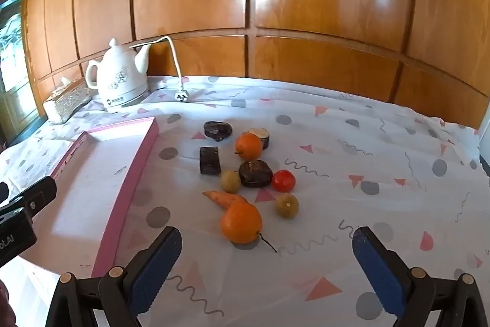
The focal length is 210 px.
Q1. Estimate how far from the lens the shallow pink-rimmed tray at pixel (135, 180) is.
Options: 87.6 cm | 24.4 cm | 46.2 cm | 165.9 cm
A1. 24.4 cm

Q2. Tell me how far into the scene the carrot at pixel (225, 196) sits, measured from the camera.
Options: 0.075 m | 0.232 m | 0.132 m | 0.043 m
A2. 0.232 m

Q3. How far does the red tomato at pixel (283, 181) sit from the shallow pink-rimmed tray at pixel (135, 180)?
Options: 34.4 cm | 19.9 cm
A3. 19.9 cm

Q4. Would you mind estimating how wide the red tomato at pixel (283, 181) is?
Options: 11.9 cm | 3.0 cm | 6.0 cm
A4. 3.0 cm

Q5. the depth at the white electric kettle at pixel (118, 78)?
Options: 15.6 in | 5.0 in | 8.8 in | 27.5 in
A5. 15.6 in

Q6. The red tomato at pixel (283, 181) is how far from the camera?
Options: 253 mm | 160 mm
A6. 253 mm

